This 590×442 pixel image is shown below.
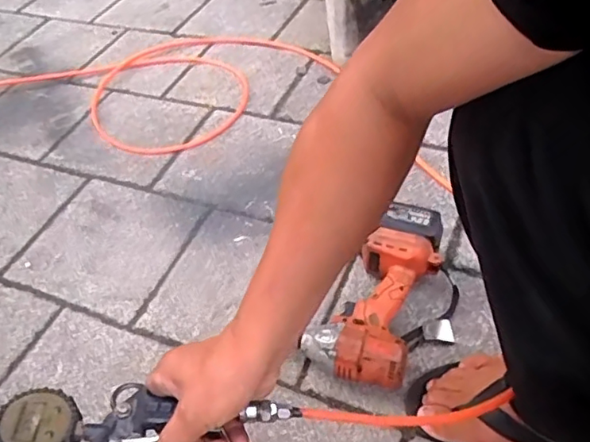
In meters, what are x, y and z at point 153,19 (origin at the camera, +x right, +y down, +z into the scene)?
(-0.343, -0.489, 1.358)

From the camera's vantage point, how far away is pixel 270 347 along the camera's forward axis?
46.3 centimetres

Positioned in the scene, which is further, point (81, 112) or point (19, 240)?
point (81, 112)

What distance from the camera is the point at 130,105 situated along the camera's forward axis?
113.1cm

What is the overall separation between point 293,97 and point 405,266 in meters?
0.504

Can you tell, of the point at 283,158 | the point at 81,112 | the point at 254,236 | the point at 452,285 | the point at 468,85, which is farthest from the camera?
the point at 81,112

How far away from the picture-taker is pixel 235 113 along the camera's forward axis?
42.95 inches

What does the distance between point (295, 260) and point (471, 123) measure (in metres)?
0.169

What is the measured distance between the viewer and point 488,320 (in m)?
0.736

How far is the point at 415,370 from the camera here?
69.9 cm

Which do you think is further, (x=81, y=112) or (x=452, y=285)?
(x=81, y=112)

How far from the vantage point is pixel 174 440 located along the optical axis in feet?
1.494

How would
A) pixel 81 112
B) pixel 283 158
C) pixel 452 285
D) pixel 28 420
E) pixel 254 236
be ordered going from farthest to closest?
pixel 81 112 → pixel 283 158 → pixel 254 236 → pixel 452 285 → pixel 28 420

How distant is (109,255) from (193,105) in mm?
402

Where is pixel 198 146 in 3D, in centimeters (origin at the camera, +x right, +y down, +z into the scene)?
(-17.6, -13.6, 102.7)

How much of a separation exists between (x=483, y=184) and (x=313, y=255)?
0.141 meters

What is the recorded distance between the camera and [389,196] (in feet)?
1.514

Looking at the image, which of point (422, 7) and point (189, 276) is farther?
point (189, 276)

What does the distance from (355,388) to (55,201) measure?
59.5 cm

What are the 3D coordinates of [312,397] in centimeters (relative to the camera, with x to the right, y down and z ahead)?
(2.1, 21.3, 68.2)

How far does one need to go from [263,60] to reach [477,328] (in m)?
0.757

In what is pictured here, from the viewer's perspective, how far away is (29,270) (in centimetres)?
83.3

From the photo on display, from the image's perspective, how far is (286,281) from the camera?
1.496ft
